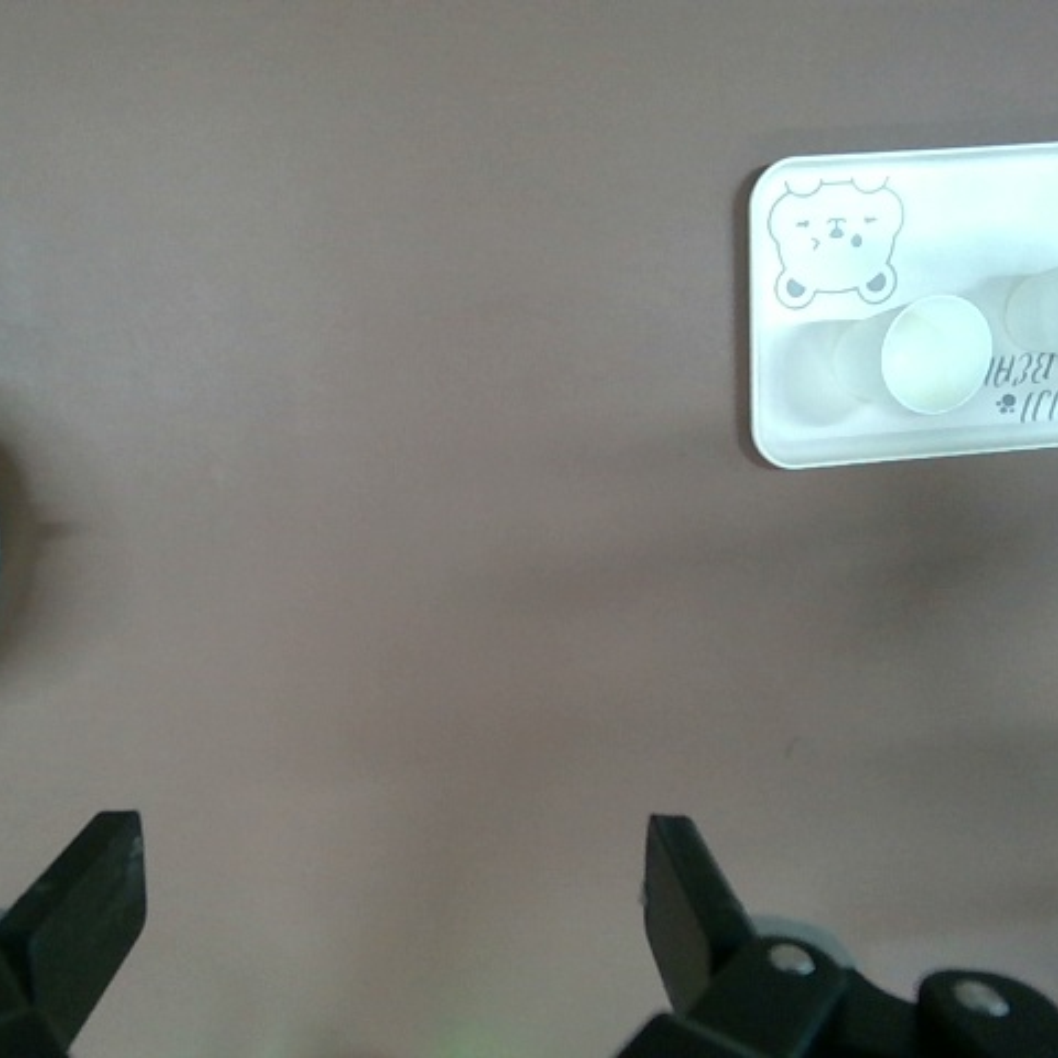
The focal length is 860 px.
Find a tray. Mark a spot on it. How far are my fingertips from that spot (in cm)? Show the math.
Where the fingertips would meet: at (394, 861), depth ≈ 16.4 cm
Tray: at (962, 221), depth ≈ 62.4 cm
Ahead = object depth - fingertip depth = 62.4 - 16.4 = 46.0 cm
Right of the fingertips ≈ 38.9 cm
Down from the fingertips ≈ -29.6 cm
Straight-line distance = √(ahead² + right² + down²) = √(46.0² + 38.9² + (-29.6)²) = 67.1 cm
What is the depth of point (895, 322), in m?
0.589
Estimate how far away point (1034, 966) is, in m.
0.746
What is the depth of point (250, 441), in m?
0.611
